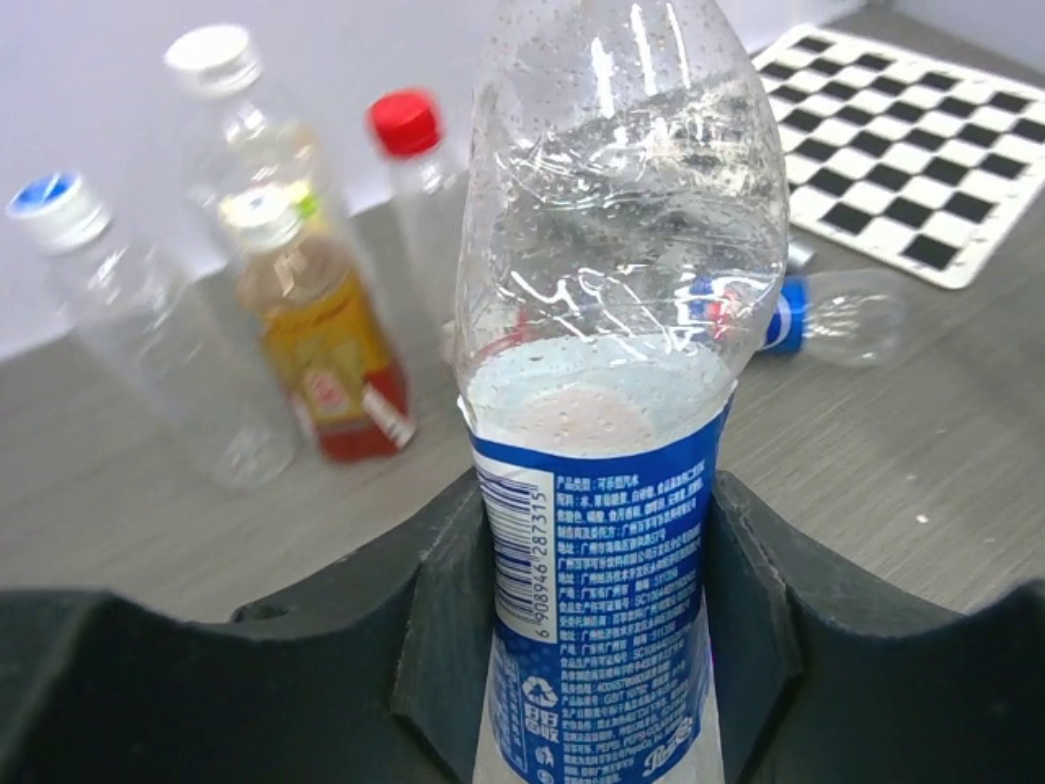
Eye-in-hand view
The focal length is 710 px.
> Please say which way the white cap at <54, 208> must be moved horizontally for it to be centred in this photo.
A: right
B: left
A
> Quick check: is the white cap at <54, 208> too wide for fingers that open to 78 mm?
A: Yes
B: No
B
